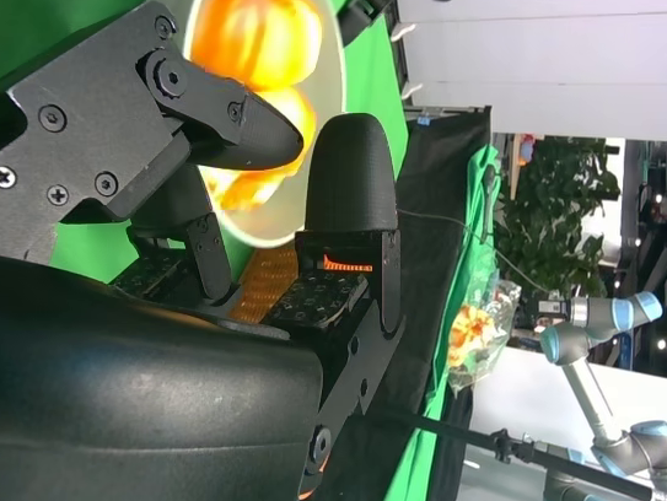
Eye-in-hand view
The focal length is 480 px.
Operator: How far apart are pixel (426, 472) and pixel (568, 436) in real space, point to point?
Robot: 1.05m.
Operator: what is distance of pixel (517, 54) to the camera
Robot: 2.55m.
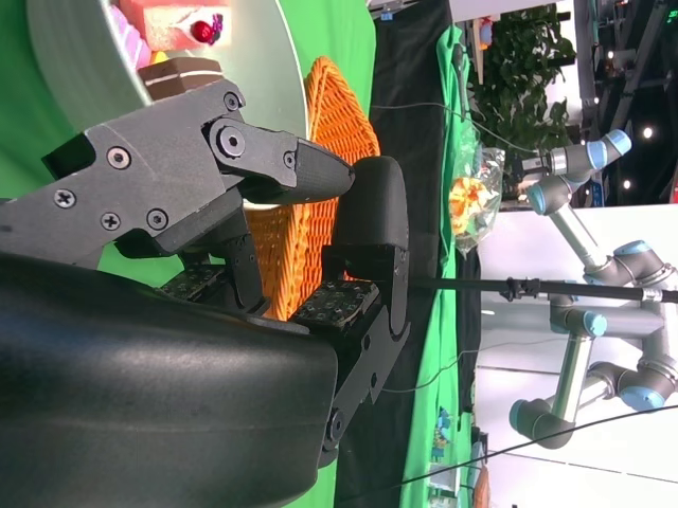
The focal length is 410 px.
Operator: How far apart are pixel (423, 311) and pixel (634, 187) in real space, point to point?
Robot: 5.42m.
Operator: what is distance of pixel (423, 311) to the camera
Robot: 0.92m.
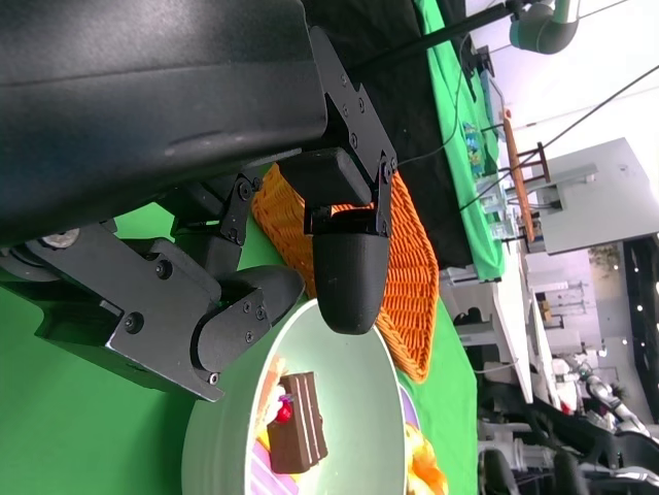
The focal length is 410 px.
Operator: How far apart are pixel (426, 275) and pixel (551, 405) in real space, point to point?
Robot: 1.61m.
Operator: what is distance of pixel (426, 275) to the camera
Robot: 0.56m.
